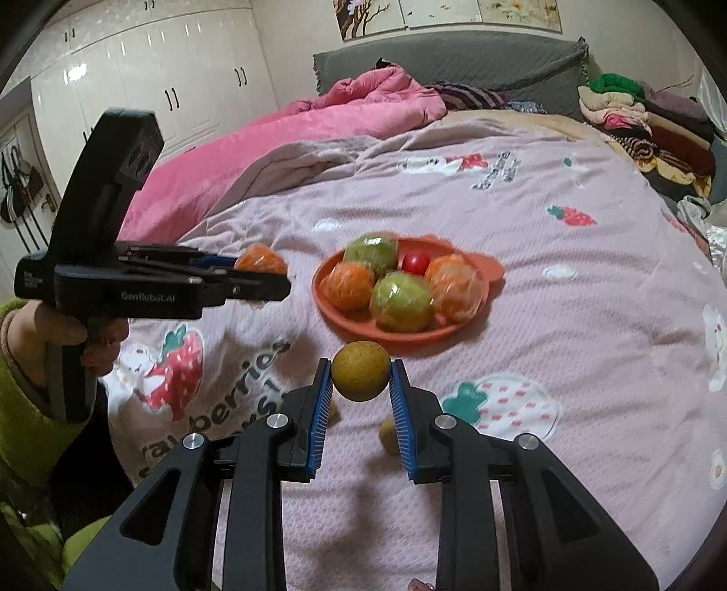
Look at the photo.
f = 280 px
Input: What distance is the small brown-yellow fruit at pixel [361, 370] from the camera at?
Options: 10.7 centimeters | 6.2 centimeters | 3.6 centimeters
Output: 10.7 centimeters
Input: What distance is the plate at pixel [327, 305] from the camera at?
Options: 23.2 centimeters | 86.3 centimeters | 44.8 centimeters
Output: 23.2 centimeters
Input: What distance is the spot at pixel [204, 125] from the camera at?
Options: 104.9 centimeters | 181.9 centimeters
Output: 181.9 centimeters
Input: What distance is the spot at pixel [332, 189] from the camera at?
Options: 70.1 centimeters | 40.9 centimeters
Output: 40.9 centimeters
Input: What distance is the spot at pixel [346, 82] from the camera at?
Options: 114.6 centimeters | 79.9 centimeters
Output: 114.6 centimeters
